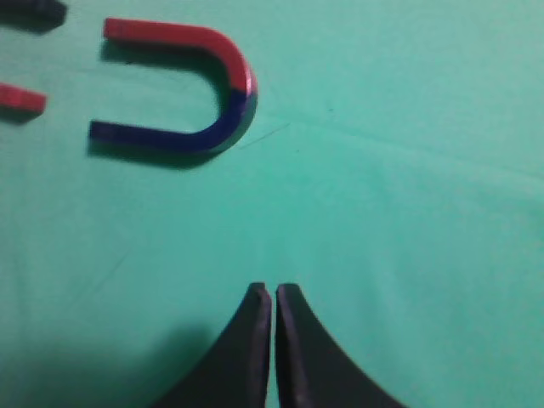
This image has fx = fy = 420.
(1) Camera-to-point at column 372, row 218 range?
Solution: 9.6 inches
(2) How much distance separates the camera from the point at column 122, row 224?
Solution: 10.4 inches
(3) how far away is the point at column 393, row 148 from the camera in this shot
Solution: 9.8 inches
